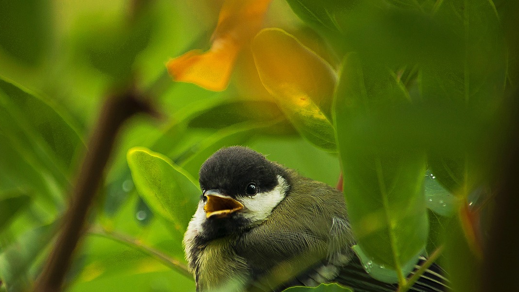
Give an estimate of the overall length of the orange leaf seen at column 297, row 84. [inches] 1.3 inches, roughly.
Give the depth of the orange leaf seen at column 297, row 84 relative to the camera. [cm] 20.0 centimeters from the camera.
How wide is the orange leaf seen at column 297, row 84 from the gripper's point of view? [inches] Around 0.6 inches across.
